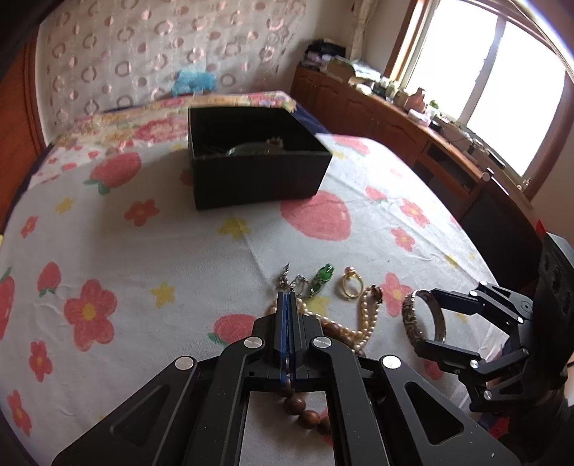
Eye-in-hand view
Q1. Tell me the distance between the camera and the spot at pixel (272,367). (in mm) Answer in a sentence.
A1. The distance between the camera and the spot at pixel (272,367) comes out to 68 millimetres.

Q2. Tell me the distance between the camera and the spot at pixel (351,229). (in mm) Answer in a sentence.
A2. The distance between the camera and the spot at pixel (351,229) comes out to 221 millimetres.

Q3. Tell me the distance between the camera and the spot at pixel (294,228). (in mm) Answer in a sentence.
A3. The distance between the camera and the spot at pixel (294,228) comes out to 203 millimetres.

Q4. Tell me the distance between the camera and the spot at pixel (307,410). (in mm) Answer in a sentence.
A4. The distance between the camera and the spot at pixel (307,410) comes out to 107 millimetres.

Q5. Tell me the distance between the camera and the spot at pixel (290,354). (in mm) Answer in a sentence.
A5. The distance between the camera and the spot at pixel (290,354) comes out to 76 millimetres.

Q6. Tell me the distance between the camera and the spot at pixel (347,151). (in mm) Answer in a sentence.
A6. The distance between the camera and the spot at pixel (347,151) comes out to 340 millimetres.

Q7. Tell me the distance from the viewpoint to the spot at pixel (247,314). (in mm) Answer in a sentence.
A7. From the viewpoint of this photo, the spot at pixel (247,314) is 145 millimetres away.

